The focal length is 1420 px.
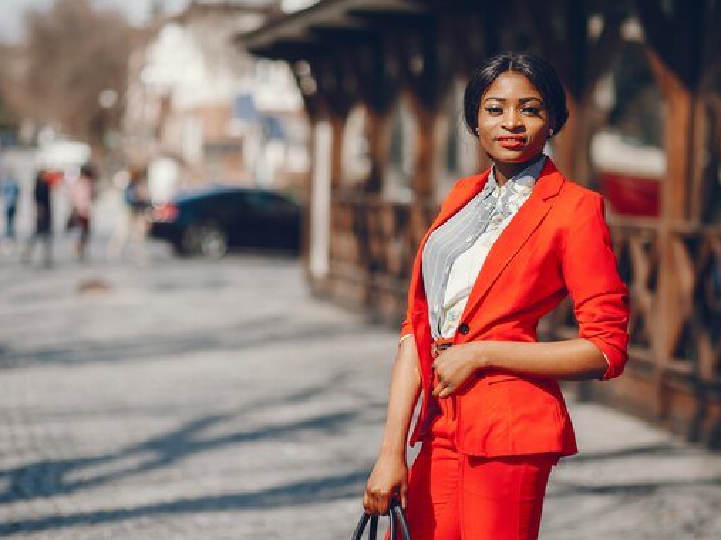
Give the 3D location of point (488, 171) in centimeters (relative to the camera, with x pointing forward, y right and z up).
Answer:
(319, 29, 22)

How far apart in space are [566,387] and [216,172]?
1978 inches

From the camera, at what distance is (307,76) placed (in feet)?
67.7

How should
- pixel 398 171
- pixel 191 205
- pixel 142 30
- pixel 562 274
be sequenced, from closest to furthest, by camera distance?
pixel 562 274 < pixel 398 171 < pixel 191 205 < pixel 142 30

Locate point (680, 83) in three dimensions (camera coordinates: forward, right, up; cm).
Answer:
(968, 219, 128)

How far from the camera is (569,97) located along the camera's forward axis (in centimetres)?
1146

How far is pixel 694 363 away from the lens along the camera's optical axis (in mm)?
9464

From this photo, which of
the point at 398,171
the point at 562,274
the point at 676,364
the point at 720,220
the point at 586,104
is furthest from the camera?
the point at 398,171

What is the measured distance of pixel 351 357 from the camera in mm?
13413

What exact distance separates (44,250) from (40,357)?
578 inches

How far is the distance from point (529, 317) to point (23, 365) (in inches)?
393

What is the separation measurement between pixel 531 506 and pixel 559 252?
0.56 metres

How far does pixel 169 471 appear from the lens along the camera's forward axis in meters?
7.99

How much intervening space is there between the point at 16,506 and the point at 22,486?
495 millimetres

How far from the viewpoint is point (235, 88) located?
6185cm

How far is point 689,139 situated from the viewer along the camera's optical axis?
31.8 feet

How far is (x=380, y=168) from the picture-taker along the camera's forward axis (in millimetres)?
17945

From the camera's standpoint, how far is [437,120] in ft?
51.1

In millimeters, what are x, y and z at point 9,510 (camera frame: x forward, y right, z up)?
(6947, -1717, -1179)

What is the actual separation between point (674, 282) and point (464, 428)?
280 inches

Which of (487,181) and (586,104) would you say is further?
(586,104)

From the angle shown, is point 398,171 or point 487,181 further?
point 398,171
